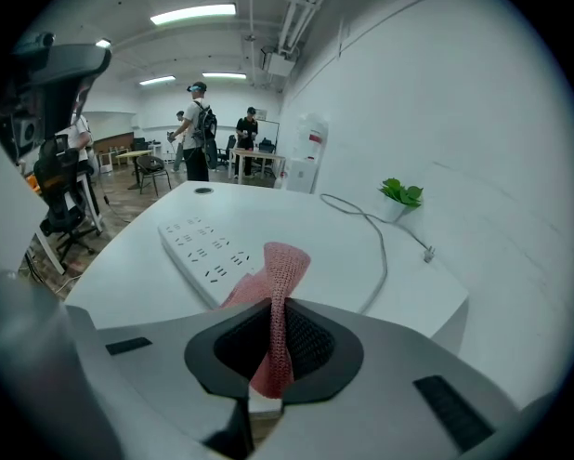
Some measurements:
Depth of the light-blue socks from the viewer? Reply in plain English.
I can't find the light-blue socks in this picture.
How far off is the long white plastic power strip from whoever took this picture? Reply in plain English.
Roughly 17.6cm from the viewpoint.
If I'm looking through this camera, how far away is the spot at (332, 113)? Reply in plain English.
Maybe 113.0cm.
